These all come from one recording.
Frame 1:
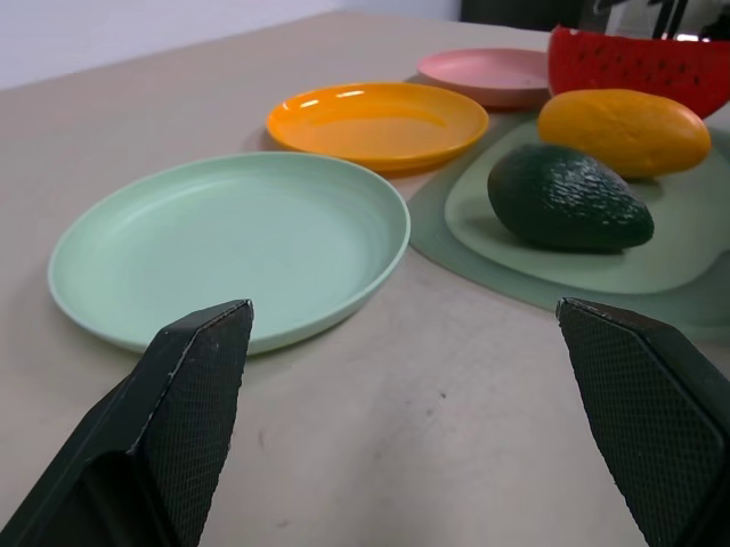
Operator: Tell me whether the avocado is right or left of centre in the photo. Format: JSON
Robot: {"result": "right"}
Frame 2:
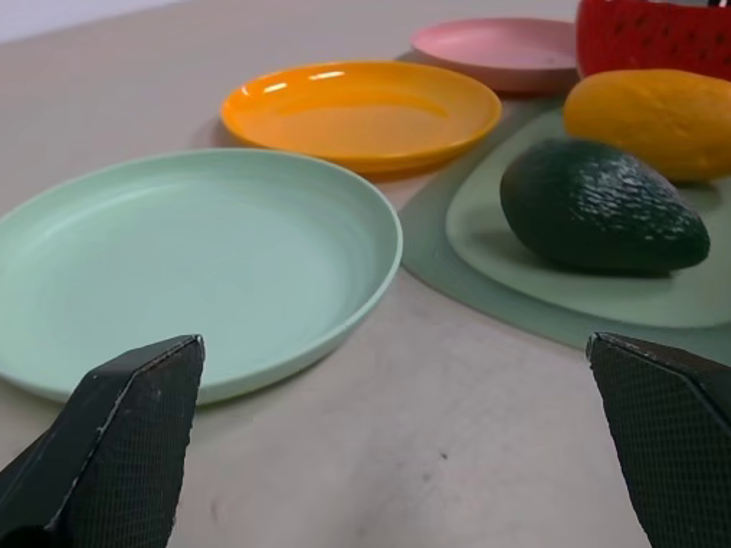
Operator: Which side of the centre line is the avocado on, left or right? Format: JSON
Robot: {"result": "right"}
